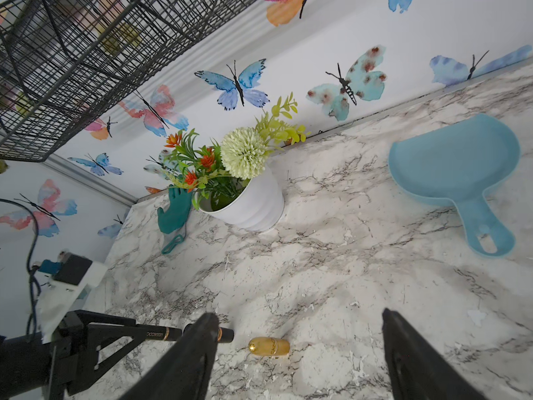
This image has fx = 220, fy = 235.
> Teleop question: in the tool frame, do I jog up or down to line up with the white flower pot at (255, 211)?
down
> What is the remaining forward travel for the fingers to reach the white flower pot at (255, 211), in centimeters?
24.7
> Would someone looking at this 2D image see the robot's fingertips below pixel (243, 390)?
no
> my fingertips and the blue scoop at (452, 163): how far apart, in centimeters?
31.5
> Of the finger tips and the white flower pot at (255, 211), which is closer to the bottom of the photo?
the finger tips
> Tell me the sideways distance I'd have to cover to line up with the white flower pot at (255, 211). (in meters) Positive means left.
0.063
